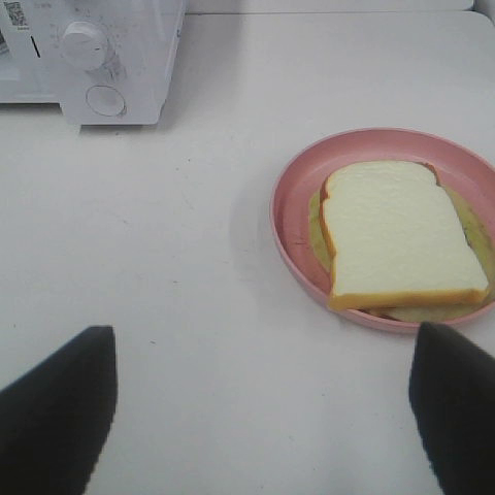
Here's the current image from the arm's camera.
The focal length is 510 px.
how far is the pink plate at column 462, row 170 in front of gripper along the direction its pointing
Around 347 mm.
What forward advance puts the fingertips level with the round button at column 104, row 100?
Around 411 mm.
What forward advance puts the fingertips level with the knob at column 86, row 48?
Around 363 mm.
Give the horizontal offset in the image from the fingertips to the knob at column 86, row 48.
Left by 142 mm.
